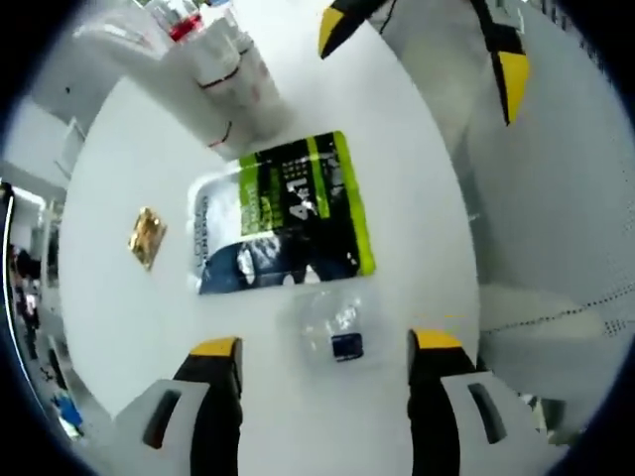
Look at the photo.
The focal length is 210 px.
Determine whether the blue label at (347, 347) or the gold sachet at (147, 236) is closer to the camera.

blue label

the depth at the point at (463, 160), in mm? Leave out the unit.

170

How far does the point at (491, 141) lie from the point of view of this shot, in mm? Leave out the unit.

159

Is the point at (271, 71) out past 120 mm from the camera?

Yes

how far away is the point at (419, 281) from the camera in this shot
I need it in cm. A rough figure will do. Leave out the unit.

14

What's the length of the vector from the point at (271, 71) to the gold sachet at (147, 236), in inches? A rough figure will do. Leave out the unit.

10

